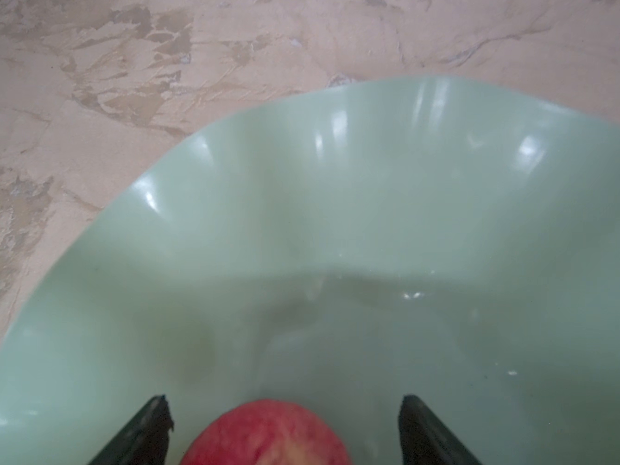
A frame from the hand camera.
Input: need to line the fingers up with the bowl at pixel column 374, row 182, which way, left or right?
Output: right
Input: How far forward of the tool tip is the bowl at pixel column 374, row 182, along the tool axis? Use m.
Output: approx. 0.045 m
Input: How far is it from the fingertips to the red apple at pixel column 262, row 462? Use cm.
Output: approx. 1.3 cm
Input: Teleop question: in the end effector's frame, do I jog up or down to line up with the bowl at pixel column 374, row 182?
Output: up
